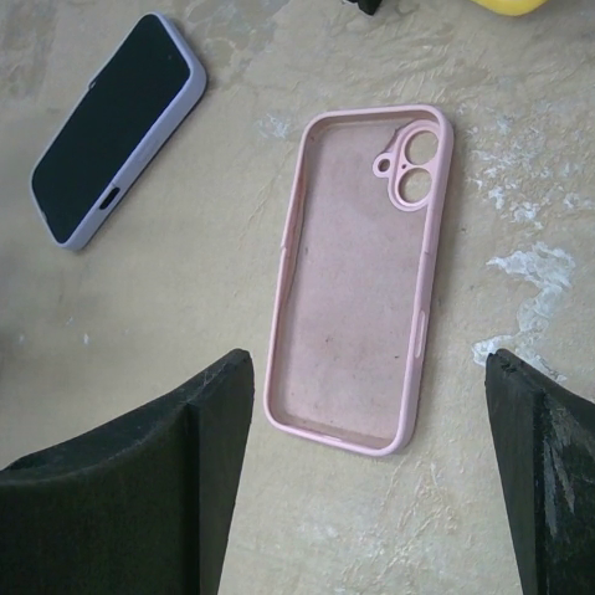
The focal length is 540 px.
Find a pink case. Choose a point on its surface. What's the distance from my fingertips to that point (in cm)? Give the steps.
Where the fingertips would meet: pixel (369, 361), depth ≈ 15.0 cm
Pink case: pixel (354, 247), depth ≈ 25.1 cm
Ahead = object depth − fingertip depth = 25.1 − 15.0 = 10.1 cm
Right of the fingertips ≈ -0.8 cm
Down from the fingertips ≈ -4.2 cm
Straight-line distance = √(ahead² + right² + down²) = √(10.1² + (-0.8)² + (-4.2)²) = 11.0 cm
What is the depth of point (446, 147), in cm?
22.7
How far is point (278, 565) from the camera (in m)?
0.254
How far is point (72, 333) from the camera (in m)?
0.345
